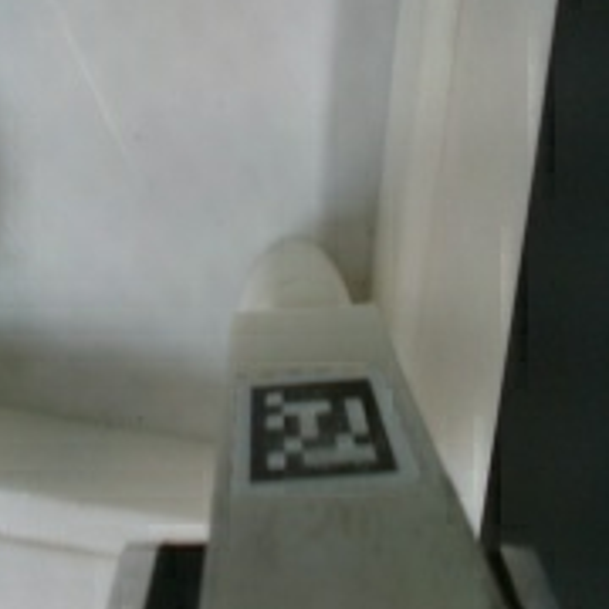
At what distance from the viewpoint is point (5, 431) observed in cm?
13.6

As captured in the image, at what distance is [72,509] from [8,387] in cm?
3.4

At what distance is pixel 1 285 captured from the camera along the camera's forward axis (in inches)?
5.43

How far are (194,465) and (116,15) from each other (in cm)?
6.7

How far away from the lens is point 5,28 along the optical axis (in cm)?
12.9

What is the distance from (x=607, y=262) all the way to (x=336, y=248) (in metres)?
0.078

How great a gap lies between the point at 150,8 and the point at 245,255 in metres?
0.042

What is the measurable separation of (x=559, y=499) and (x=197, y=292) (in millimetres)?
114

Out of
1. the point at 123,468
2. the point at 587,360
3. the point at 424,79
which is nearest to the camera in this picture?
the point at 424,79

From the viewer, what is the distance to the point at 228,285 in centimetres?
14.4

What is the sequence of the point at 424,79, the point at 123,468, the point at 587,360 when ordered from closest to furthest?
the point at 424,79
the point at 123,468
the point at 587,360

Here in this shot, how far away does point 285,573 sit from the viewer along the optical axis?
0.062 m

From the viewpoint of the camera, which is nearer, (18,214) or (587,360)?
(18,214)

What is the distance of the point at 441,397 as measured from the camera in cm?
12.6

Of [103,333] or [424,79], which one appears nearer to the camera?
[424,79]

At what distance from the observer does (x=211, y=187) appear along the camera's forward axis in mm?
139

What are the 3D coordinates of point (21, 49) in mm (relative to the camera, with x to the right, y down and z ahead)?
(-69, -35, 130)

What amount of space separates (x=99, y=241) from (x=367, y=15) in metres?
0.077

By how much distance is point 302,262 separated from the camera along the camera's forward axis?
0.136 m

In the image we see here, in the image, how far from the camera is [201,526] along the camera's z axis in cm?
12.7

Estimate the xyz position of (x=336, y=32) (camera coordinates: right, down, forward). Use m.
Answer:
(0.008, -0.039, 0.136)

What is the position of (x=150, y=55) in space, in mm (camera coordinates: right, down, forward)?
(-38, -35, 133)

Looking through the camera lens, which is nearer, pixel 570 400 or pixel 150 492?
pixel 150 492
